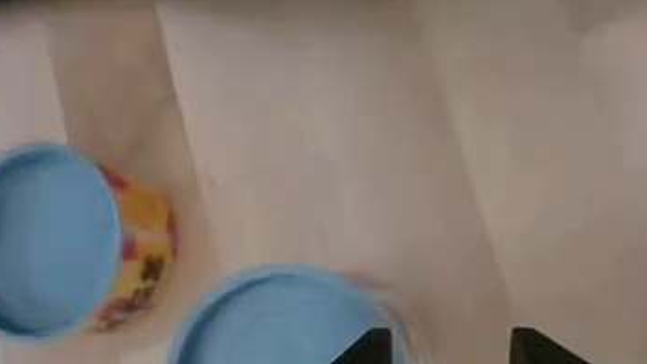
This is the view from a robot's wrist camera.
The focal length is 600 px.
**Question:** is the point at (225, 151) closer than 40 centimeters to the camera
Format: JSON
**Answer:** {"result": true}

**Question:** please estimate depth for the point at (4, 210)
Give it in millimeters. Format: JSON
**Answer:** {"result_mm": 213}

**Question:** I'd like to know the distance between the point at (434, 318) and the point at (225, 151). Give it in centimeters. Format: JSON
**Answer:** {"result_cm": 9.6}

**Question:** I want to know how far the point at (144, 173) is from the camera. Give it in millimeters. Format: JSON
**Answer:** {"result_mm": 231}

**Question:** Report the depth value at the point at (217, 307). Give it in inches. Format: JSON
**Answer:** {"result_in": 6.2}

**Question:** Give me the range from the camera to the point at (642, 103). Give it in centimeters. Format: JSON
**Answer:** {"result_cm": 18.3}

